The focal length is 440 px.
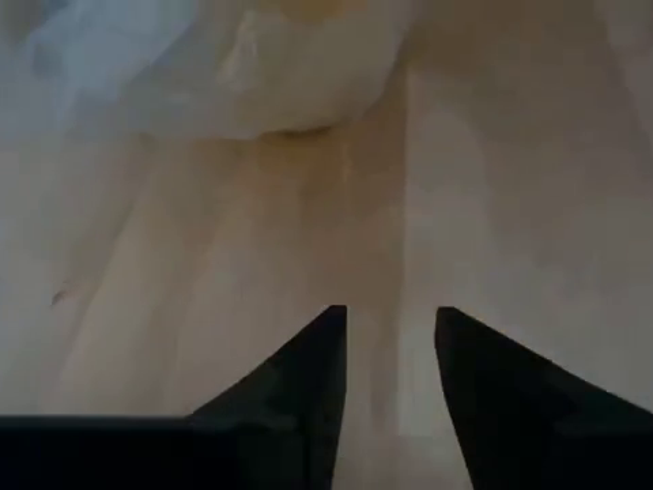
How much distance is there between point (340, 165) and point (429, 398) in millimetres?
123

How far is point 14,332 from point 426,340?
0.17 meters

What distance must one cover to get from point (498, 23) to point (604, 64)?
0.08 meters

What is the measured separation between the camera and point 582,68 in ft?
0.88

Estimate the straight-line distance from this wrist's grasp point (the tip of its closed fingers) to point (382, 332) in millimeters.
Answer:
70

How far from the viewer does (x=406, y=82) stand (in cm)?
26.5

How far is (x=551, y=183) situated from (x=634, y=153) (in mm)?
55

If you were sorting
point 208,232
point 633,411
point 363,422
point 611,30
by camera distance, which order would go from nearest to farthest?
point 633,411 < point 363,422 < point 208,232 < point 611,30

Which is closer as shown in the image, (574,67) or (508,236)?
(508,236)

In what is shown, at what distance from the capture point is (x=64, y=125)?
10.24 inches

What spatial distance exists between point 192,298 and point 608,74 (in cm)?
27.5

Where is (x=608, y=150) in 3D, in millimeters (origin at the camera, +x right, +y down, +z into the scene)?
(151, -51, 227)

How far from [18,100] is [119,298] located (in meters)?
0.17

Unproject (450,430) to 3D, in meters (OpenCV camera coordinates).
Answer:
(0.045, 0.067, 0.156)

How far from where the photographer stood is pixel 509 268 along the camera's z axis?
0.19 metres

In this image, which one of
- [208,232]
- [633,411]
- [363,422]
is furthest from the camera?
[208,232]

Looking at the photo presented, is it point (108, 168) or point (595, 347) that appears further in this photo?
point (108, 168)

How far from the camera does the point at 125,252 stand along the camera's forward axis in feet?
0.68

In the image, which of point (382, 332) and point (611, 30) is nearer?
point (382, 332)

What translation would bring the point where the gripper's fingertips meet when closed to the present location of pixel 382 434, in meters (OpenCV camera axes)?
(0.004, 0.048, 0.047)

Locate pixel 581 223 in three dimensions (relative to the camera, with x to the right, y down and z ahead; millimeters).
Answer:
(120, -10, 201)

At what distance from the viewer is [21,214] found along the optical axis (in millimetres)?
224

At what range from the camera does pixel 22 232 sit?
21.7 centimetres

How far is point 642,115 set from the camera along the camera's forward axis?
0.24 m

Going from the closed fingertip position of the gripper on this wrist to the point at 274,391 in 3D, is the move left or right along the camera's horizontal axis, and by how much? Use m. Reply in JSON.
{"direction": "left", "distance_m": 0.023}

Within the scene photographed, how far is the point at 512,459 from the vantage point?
0.216ft

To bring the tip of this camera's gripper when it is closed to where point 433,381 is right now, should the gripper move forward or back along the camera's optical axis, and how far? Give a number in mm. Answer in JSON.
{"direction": "forward", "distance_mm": 57}
